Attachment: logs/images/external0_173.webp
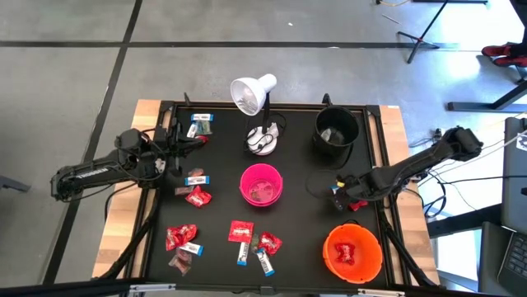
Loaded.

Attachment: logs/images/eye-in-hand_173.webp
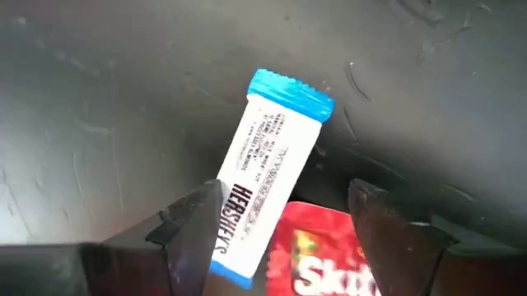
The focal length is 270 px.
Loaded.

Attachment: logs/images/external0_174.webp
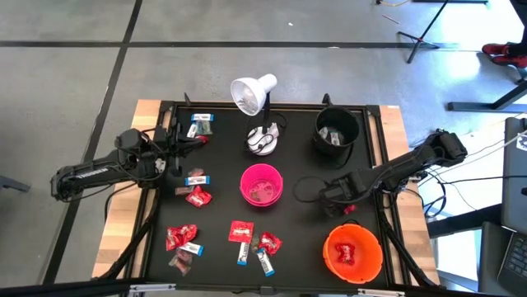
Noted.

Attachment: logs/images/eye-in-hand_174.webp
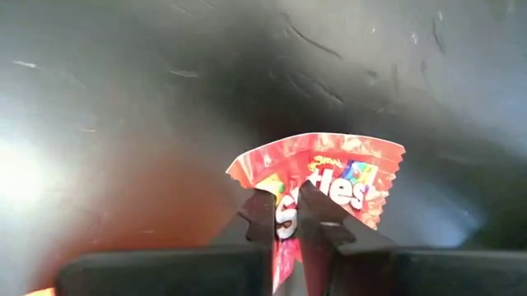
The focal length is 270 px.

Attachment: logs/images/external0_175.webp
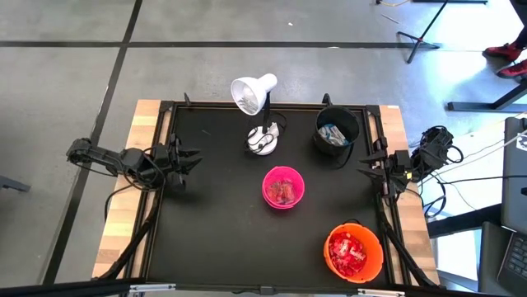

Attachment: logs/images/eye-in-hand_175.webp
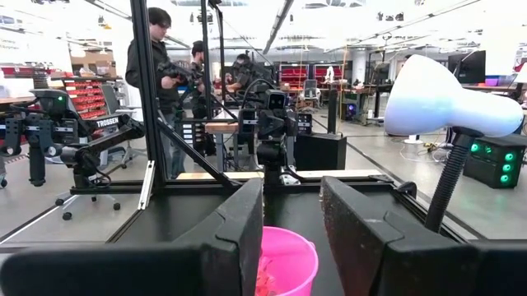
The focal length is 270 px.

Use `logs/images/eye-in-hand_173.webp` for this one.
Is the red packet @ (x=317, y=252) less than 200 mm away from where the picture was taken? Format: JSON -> {"result": true}
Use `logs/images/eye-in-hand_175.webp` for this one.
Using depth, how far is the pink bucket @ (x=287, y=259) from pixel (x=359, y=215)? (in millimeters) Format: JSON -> {"result_mm": 349}
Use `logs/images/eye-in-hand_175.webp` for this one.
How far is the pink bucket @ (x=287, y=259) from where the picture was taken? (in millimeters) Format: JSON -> {"result_mm": 389}
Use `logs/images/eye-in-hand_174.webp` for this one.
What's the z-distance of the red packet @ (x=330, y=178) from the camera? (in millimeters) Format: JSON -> {"result_mm": 113}
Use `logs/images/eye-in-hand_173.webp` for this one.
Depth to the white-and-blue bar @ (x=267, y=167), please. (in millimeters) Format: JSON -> {"result_mm": 104}
